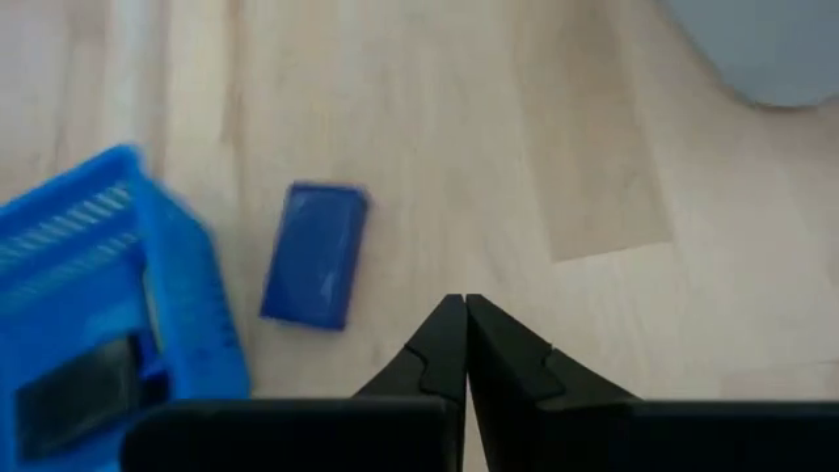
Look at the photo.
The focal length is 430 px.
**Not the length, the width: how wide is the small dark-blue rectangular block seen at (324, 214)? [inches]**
about 1.4 inches

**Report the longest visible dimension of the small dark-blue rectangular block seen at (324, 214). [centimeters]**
about 6.0 centimeters

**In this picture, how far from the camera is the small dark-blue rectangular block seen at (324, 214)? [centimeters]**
about 18.4 centimeters

